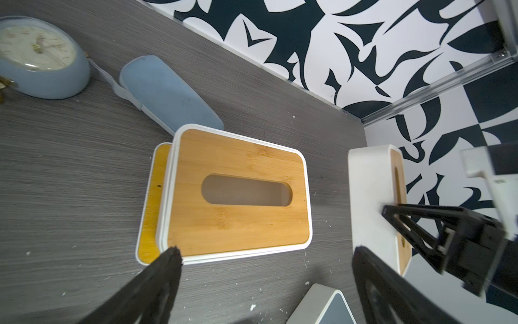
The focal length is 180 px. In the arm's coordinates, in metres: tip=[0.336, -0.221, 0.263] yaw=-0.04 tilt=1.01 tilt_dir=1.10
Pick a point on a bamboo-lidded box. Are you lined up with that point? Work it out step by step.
Bamboo-lidded box: pixel (236, 208)
Going straight down, the gripper lands at: (206, 250)
Offset right in the picture ≈ 0.027 m
Offset up in the picture ≈ 0.037 m
Picture right, in the arm's axes = (cos(yaw), sin(yaw)) = (cos(-0.04), sin(-0.04)) = (0.999, -0.040)
Picture up, in the arm's axes = (-sin(yaw), cos(yaw)) = (0.040, 0.999)
Move = offset right × picture right + offset up × picture up = 0.027 × (0.999, -0.040) + 0.037 × (0.040, 0.999) = (0.028, 0.036) m
Goal = tip + move = (0.336, -0.221) + (0.028, 0.036) = (0.364, -0.185) m
Distance to move = √(0.028² + 0.036²) = 0.046 m
Lined up (within 0.02 m)? 0.046 ≥ 0.02, so no
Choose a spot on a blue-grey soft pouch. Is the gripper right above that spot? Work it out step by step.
Blue-grey soft pouch: pixel (153, 87)
Going straight down, the gripper lands at: (206, 250)
Offset right in the picture ≈ -0.081 m
Offset up in the picture ≈ 0.219 m
Picture right, in the arm's axes = (cos(yaw), sin(yaw)) = (cos(-0.04), sin(-0.04)) = (0.999, -0.040)
Picture up, in the arm's axes = (-sin(yaw), cos(yaw)) = (0.040, 0.999)
Move = offset right × picture right + offset up × picture up = -0.081 × (0.999, -0.040) + 0.219 × (0.040, 0.999) = (-0.072, 0.222) m
Goal = tip + move = (0.336, -0.221) + (-0.072, 0.222) = (0.264, 0.001) m
Distance to move = √((-0.072)² + 0.222²) = 0.233 m
Lined up (within 0.02 m)? 0.233 ≥ 0.02, so no
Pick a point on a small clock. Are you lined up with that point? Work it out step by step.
Small clock: pixel (51, 78)
Going straight down, the gripper lands at: (206, 250)
Offset right in the picture ≈ -0.182 m
Offset up in the picture ≈ 0.178 m
Picture right, in the arm's axes = (cos(yaw), sin(yaw)) = (cos(-0.04), sin(-0.04)) = (0.999, -0.040)
Picture up, in the arm's axes = (-sin(yaw), cos(yaw)) = (0.040, 0.999)
Move = offset right × picture right + offset up × picture up = -0.182 × (0.999, -0.040) + 0.178 × (0.040, 0.999) = (-0.175, 0.185) m
Goal = tip + move = (0.336, -0.221) + (-0.175, 0.185) = (0.161, -0.036) m
Distance to move = √((-0.175)² + 0.185²) = 0.255 m
Lined up (within 0.02 m)? 0.255 ≥ 0.02, so no
